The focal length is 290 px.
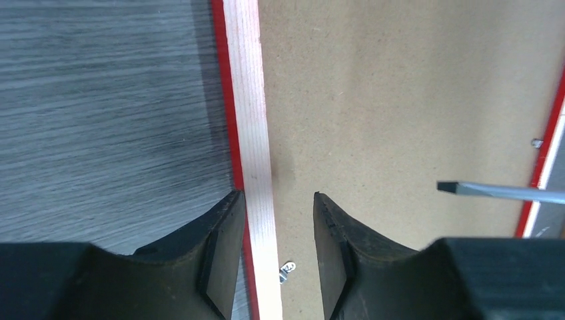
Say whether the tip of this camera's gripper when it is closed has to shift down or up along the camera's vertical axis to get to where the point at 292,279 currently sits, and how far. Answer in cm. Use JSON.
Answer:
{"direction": "down", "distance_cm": 6.2}

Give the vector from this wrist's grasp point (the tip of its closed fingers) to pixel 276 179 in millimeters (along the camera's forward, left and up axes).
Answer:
(16, 1, 8)

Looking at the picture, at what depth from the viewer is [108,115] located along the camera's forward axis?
12.8cm

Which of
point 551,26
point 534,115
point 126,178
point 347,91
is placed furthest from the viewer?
point 534,115

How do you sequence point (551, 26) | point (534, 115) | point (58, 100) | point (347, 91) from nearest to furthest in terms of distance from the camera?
point (58, 100)
point (347, 91)
point (551, 26)
point (534, 115)

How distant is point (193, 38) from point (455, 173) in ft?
0.741

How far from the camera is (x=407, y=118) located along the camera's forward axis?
0.642 ft

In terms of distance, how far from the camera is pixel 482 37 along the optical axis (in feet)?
0.668

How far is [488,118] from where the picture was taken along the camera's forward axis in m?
0.237

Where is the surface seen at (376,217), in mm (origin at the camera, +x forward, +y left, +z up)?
(214, -70, -42)

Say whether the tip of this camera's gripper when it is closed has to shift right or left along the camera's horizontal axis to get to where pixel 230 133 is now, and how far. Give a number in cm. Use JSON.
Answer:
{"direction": "left", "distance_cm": 2.5}

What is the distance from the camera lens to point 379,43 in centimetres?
16.5

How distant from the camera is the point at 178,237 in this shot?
85mm

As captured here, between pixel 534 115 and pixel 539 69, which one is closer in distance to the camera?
pixel 539 69

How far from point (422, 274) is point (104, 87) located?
13.7 centimetres

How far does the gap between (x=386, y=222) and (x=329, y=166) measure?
79 millimetres

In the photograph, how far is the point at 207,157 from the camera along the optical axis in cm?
15.4

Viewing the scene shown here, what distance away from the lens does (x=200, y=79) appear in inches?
5.51

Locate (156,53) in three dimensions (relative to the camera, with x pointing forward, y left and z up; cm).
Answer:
(12.9, 5.6, 4.9)

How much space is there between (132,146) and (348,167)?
12.5 centimetres

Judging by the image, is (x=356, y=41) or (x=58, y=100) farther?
(x=356, y=41)

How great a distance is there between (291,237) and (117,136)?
0.114 m

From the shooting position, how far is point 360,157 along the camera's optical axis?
188 millimetres

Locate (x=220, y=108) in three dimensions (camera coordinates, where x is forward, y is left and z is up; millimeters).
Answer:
(149, 32, 28)

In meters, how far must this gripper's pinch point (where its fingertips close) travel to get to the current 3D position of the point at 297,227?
0.043

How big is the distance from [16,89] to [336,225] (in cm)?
13.3

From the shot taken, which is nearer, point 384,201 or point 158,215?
point 158,215
